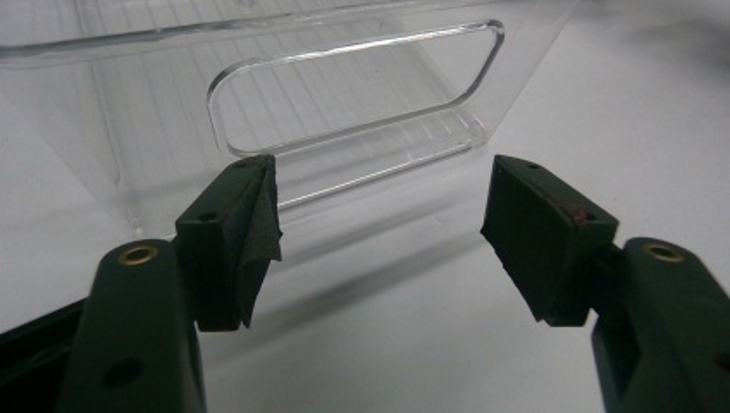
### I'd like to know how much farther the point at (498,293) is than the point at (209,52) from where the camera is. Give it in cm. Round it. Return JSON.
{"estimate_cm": 7}

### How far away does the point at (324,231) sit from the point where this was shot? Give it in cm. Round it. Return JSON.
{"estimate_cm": 14}

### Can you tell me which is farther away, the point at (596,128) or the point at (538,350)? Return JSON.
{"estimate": "point at (596,128)"}

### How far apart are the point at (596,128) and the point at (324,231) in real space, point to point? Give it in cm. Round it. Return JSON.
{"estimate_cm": 16}

